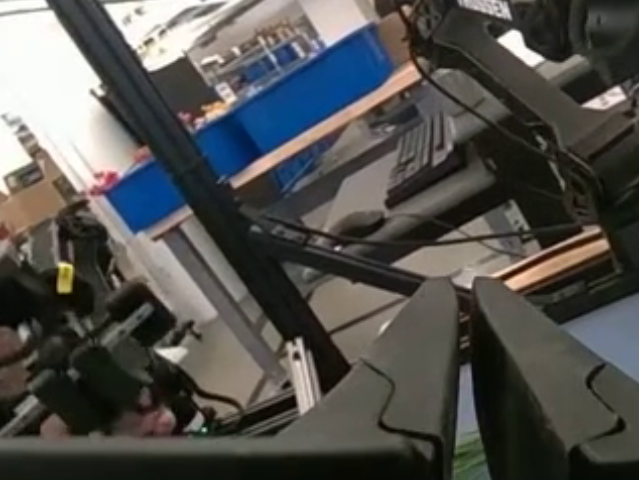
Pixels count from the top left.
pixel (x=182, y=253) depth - 279.7 cm
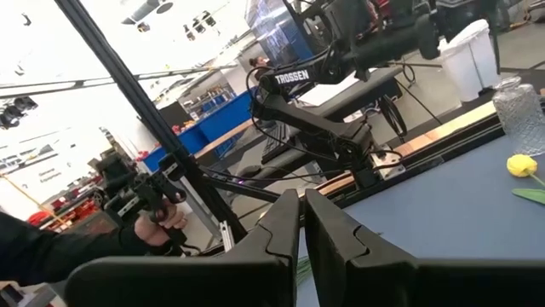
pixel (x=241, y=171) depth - 113.7 cm
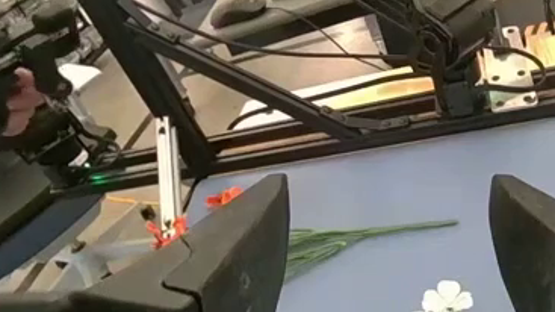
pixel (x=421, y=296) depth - 41.8 cm
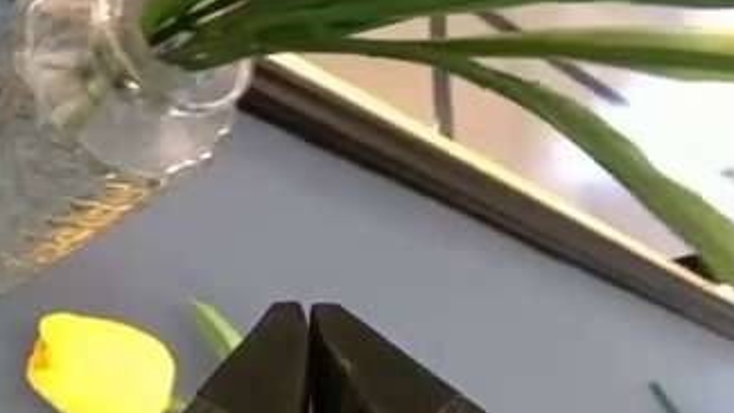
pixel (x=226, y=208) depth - 29.9 cm
